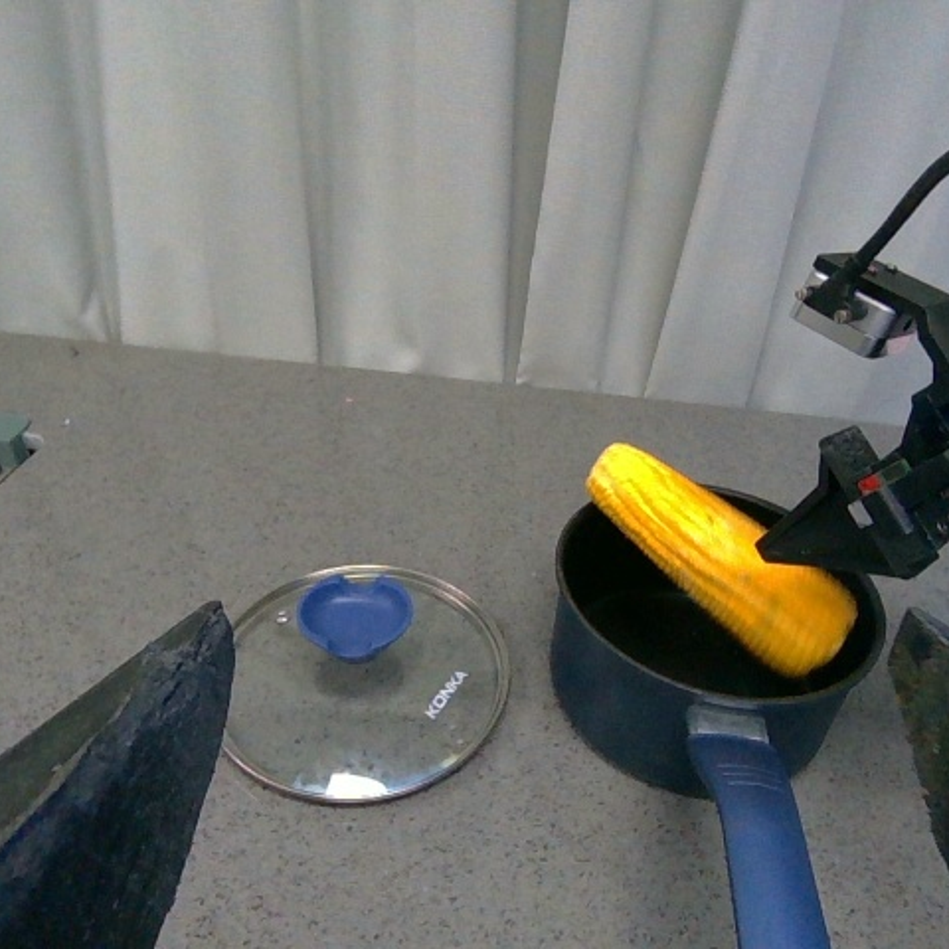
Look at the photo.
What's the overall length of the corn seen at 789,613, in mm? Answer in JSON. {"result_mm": 155}
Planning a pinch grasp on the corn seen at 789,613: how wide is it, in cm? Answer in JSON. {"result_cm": 5.0}
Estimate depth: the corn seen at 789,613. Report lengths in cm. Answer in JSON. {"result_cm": 38.1}
